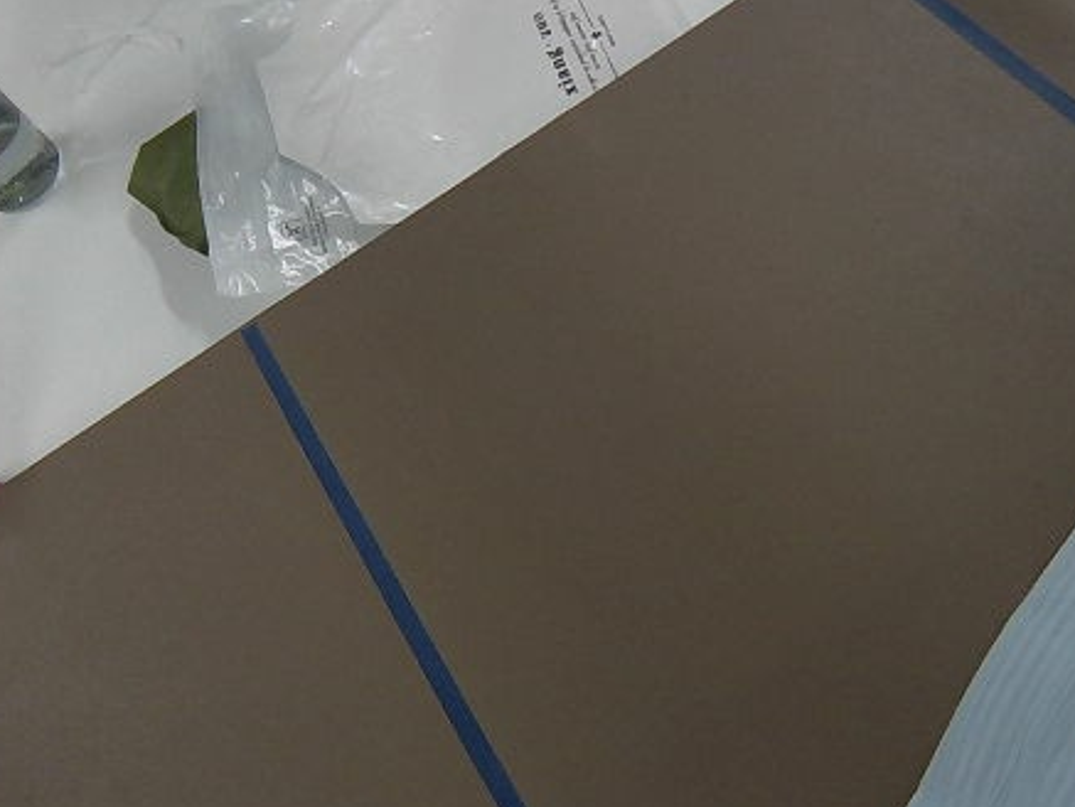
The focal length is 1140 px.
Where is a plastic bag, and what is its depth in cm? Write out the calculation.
Location: (362, 97)
Edges: (198, 163), (683, 25)
Size in the image = √((683 − 198)² + (163 − 25)²) = 504 px
True size ≈ 33.7 cm
Distance = focal length × true size / size in the image = 1140 × 33.7 / 504 = 76.2 cm
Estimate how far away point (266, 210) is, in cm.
72.3
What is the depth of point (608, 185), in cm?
60.3
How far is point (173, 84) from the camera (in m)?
0.875
